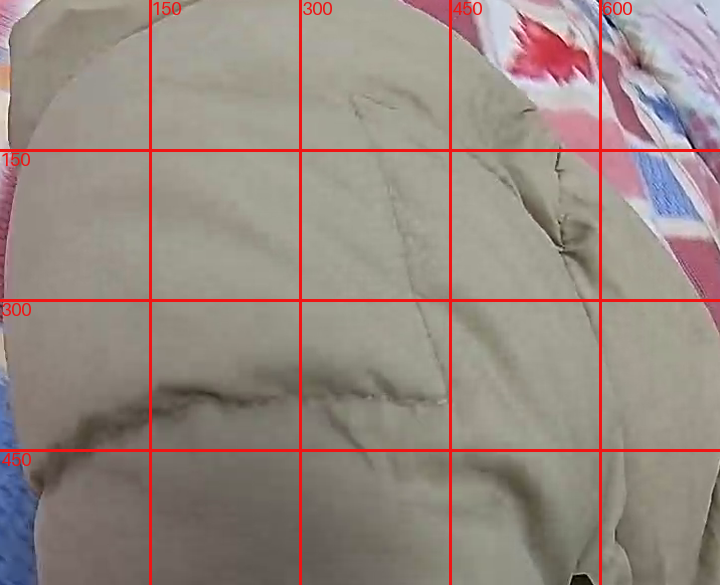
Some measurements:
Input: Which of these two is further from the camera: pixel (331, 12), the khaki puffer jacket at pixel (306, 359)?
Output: Pixel (331, 12)
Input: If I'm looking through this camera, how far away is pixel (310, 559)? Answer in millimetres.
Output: 76 mm
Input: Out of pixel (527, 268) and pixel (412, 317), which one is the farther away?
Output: Pixel (527, 268)
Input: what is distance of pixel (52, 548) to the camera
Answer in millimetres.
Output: 84 mm
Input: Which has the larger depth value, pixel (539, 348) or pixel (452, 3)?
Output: Pixel (452, 3)
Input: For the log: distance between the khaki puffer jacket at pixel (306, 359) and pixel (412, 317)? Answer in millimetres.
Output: 19 mm
